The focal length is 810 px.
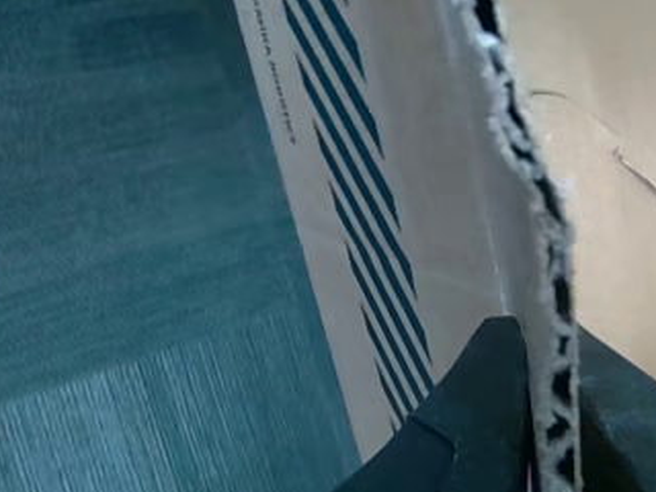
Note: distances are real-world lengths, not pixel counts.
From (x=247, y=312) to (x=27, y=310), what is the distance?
0.587 ft

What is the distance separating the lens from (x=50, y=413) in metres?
0.710

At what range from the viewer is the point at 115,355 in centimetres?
76.4

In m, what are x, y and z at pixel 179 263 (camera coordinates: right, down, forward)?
(-0.128, 0.015, 0.743)

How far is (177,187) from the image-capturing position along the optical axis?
28.47 inches

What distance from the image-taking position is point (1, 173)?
69.1 centimetres

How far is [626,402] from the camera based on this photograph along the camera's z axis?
7.6 centimetres

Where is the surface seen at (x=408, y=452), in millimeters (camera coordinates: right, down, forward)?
(7, 17, 69)

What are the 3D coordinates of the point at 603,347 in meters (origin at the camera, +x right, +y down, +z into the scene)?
(0.032, 0.012, 0.091)

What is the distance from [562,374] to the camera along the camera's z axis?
0.251 ft

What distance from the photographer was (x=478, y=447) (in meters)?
0.069

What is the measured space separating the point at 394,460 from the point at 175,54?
0.662 m

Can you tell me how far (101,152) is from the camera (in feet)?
2.331

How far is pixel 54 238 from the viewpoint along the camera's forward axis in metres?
0.727
